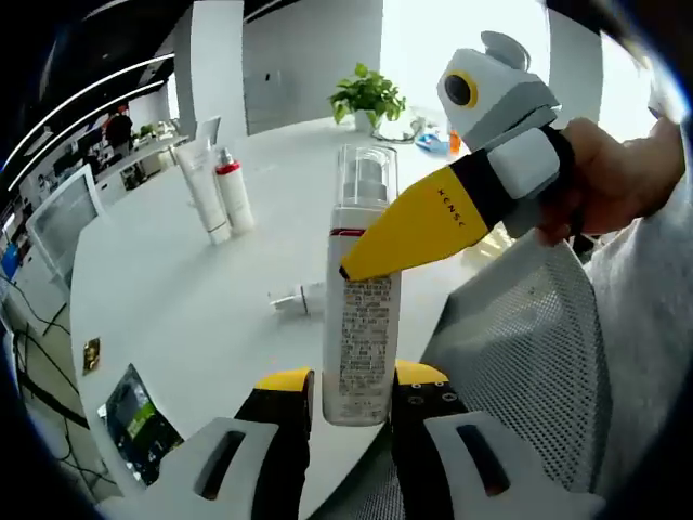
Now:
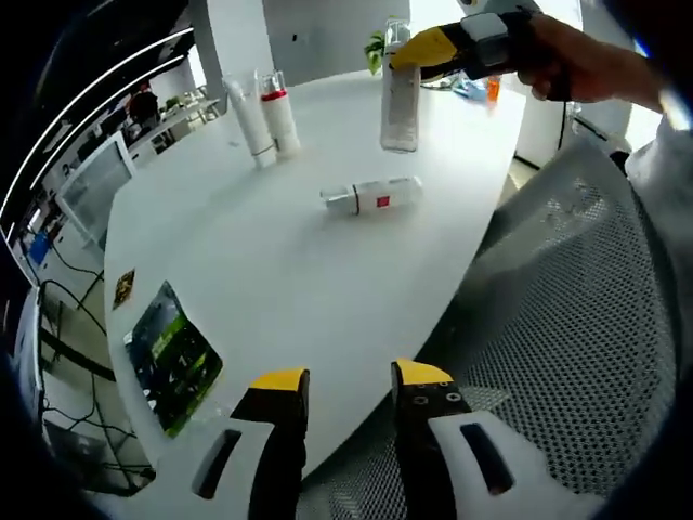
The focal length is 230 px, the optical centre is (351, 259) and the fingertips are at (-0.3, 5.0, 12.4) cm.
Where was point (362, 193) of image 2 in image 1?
[308, 296]
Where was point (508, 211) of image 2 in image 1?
[462, 296]
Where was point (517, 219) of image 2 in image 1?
[470, 305]
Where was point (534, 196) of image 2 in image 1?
[489, 283]
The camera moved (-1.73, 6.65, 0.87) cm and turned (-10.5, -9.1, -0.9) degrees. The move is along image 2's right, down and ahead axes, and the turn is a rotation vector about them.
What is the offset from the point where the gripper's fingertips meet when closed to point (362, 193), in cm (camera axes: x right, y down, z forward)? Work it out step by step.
Match in image 1: (308, 296)
Lens distortion: small
Without the rotation = (308, 296) rotated by (10.5, 9.1, 0.9) degrees = (345, 253)
Parallax in y = 253 - 193 = 60 px
Pixels from centre = 253 - 259 = -6 px
Depth = (focal length × move down - pixels from centre × move ahead) / parallax = (230 × 6.65 - (-6) × 0.87) / 60 = (1529.5 - (-5.22)) / 60 = 1534.72 / 60 = 25.6 cm
Right of the camera ≈ 1.3 cm
Down from the camera ≈ -7.6 cm
From the fingertips = (right, down, depth) - fingertips = (1.3, -7.6, 25.6) - (-0.3, 5.0, 12.4) = (1.6, -12.6, 13.2) cm
Between the fingers? no
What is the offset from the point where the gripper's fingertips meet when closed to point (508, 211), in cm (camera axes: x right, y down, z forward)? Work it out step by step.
Match in image 1: (462, 296)
Lens distortion: too large to triangulate
Depth ≈ 24.6 cm
Right of the camera ≈ 20.7 cm
Down from the camera ≈ -6.3 cm
From the fingertips = (right, down, depth) - fingertips = (20.7, -6.3, 24.6) - (-0.3, 5.0, 12.4) = (21.0, -11.3, 12.2) cm
Between the fingers? no
